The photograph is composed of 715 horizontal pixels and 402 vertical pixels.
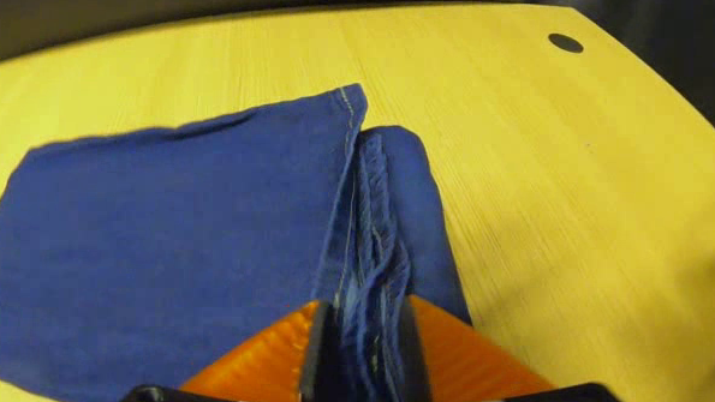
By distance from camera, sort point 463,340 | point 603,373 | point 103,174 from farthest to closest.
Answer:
point 103,174, point 603,373, point 463,340

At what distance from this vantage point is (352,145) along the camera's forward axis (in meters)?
0.237

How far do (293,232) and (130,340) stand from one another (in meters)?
0.112

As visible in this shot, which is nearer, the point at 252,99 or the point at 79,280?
the point at 79,280

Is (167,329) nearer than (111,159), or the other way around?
(167,329)

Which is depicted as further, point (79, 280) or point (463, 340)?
point (79, 280)

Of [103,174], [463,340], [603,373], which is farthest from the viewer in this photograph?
[103,174]

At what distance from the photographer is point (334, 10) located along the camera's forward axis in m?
0.376

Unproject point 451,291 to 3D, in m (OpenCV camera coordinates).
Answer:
(0.045, 0.051, 0.179)

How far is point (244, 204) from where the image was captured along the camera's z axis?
0.703 feet

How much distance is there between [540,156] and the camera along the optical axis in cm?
25.3

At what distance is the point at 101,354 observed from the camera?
5.93 inches

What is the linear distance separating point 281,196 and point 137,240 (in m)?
0.091

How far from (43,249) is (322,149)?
200mm

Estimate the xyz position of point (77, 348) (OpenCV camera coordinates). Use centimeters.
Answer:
(-14.7, 9.6, 15.0)

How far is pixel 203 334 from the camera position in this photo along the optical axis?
0.544 ft

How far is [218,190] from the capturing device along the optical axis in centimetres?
21.9

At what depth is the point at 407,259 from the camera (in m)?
0.185

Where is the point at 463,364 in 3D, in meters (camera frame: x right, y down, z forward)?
(0.030, 0.055, 0.100)

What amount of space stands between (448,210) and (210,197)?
0.462 ft

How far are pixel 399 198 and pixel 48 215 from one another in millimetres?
229

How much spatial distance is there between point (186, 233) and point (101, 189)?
0.078 m

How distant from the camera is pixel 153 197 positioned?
0.699 feet
